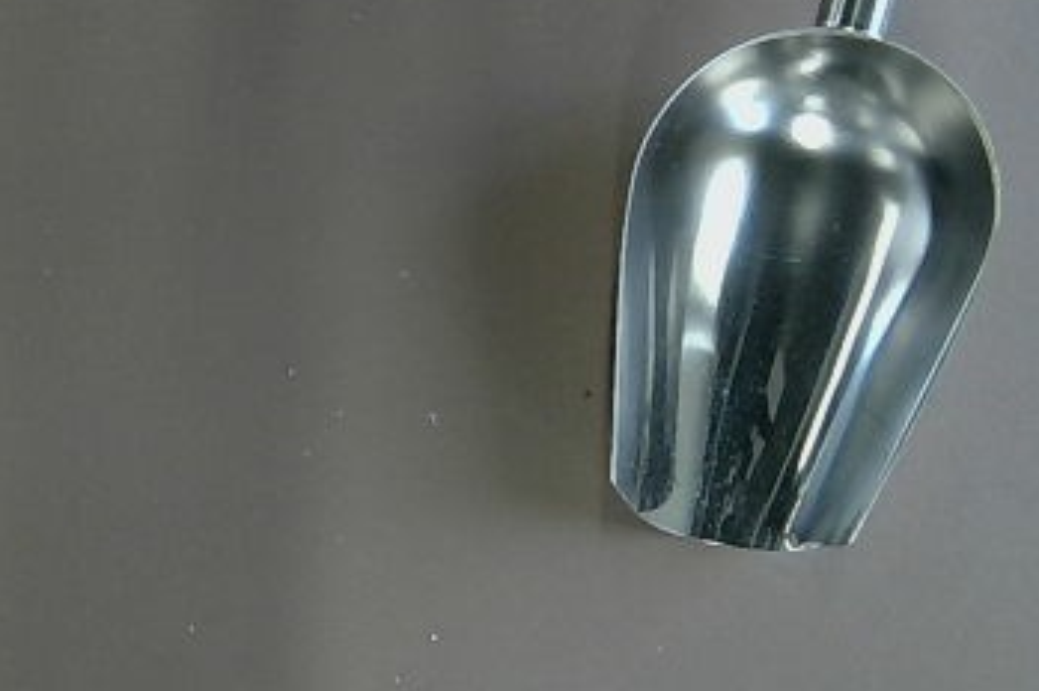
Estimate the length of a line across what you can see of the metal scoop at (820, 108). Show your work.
True span ≈ 8.0 cm
Edges: (703, 67), (995, 170)
Span in pixels = √((995 − 703)² + (170 − 67)²) = 310 px
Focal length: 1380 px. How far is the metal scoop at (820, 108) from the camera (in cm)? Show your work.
Depth = focal length × true span / span in pixels = 1380 × 8.0 / 310 = 35.6 cm
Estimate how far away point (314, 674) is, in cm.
39.9
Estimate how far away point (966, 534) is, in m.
0.40
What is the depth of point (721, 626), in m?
0.40
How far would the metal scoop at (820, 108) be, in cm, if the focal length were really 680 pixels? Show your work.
Depth = focal length × true span / span in pixels = 680 × 8.0 / 310 = 17.5 cm
